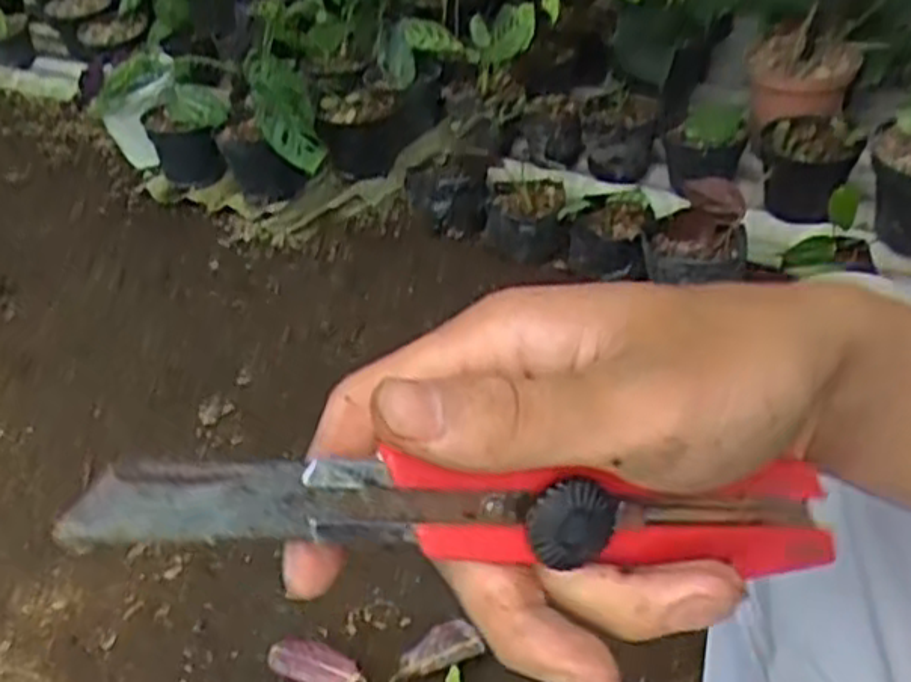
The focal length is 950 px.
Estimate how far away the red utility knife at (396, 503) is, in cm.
22.2
